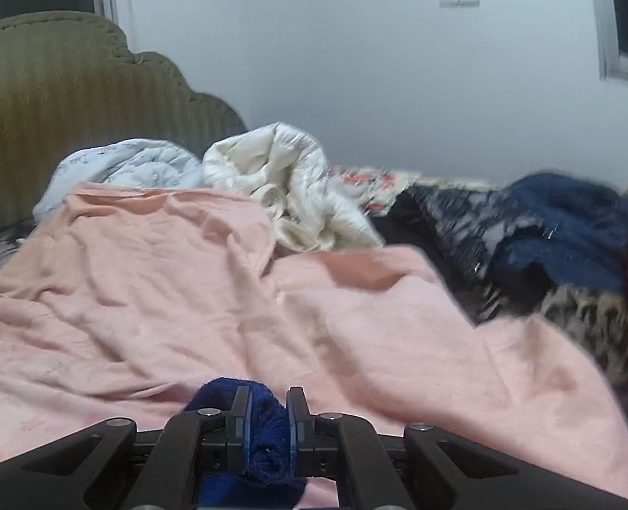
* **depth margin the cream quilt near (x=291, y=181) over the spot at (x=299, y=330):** 27.6cm
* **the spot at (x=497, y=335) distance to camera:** 36.0cm
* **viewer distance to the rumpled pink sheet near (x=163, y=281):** 48.9cm
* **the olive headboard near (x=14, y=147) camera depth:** 111.2cm
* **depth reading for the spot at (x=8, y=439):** 27.2cm
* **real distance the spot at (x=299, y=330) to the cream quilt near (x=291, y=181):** 33.1cm
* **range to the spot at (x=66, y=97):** 121.7cm
